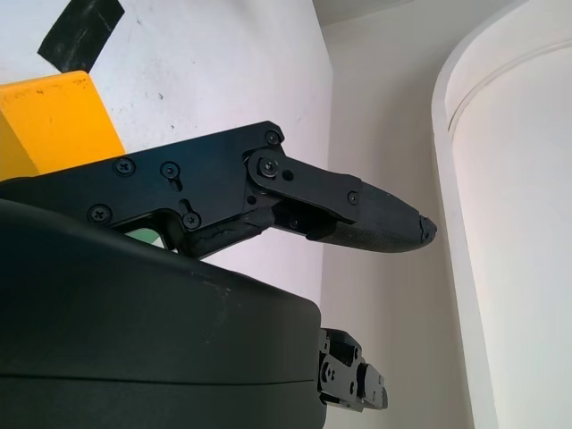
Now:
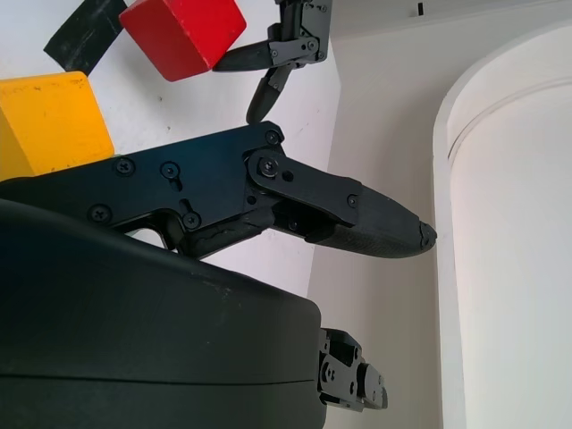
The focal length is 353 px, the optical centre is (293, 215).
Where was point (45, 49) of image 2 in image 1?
[39, 52]
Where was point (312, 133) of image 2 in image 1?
[311, 121]
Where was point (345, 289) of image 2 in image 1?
[358, 275]
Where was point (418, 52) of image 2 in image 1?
[407, 29]
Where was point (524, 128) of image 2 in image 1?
[522, 96]
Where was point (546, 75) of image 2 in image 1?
[540, 39]
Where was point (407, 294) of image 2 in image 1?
[422, 275]
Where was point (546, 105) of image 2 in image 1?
[542, 71]
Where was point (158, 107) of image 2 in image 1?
[160, 106]
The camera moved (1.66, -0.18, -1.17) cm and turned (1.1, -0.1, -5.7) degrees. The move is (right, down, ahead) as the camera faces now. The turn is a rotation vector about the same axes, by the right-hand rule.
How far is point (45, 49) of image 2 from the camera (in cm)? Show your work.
Same point in image 1: (39, 52)
Lens distortion: small
Without the rotation = (39, 52) rotated by (-1.1, 0.1, 5.7) degrees = (59, 36)
Parallax in x = 59 - 45 = 14 px
Pixels from centre = 59 - 293 = -234 px
Depth = (focal length * move right - pixels from centre * move ahead) / parallax = (353 * 1.66 - (-234) * (-1.17)) / 14 = (585.98 - 273.78) / 14 = 312.2 / 14 = 22.3 cm
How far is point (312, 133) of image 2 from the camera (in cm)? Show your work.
Same point in image 1: (311, 121)
Lens distortion: small
Without the rotation = (311, 121) rotated by (-1.1, 0.1, 5.7) degrees = (320, 130)
Parallax in x = 320 - 312 = 8 px, too small to triangulate
Depth by eye: about 74.3 cm
